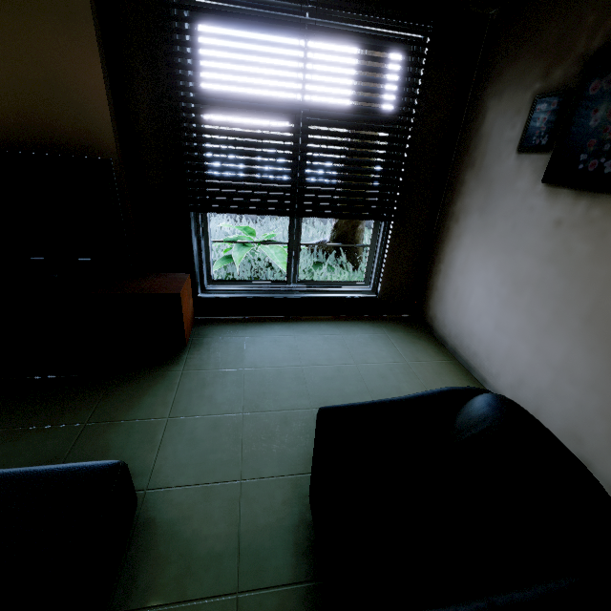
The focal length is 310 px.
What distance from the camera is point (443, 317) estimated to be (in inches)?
125

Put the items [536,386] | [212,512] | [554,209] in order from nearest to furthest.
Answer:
[212,512] < [554,209] < [536,386]

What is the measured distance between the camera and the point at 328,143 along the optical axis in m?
2.69

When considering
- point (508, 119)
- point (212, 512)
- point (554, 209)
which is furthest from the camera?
point (508, 119)

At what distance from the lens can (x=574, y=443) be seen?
190 cm

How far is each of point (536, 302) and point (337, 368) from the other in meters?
1.56

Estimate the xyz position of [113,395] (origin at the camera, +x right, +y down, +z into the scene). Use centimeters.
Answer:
(-140, 66, 222)

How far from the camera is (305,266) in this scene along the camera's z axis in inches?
238

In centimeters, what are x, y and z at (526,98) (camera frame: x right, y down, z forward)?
(160, -150, 221)

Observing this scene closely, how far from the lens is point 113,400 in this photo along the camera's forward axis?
2.18 meters

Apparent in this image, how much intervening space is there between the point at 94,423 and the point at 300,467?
4.50 feet

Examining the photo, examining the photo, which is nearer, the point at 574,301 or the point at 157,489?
the point at 157,489

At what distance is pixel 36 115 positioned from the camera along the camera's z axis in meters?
2.26

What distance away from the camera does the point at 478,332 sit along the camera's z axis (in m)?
2.69

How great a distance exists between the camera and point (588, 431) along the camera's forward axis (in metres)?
1.82

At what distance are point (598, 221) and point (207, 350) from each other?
2.92 meters

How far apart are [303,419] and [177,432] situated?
833 millimetres

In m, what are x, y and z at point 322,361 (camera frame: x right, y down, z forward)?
(0.15, 0.51, 2.78)

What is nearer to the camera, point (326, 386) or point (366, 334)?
point (326, 386)

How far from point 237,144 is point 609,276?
8.90 feet

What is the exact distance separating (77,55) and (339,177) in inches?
83.2

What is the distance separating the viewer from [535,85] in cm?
215

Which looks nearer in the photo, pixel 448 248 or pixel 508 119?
pixel 508 119
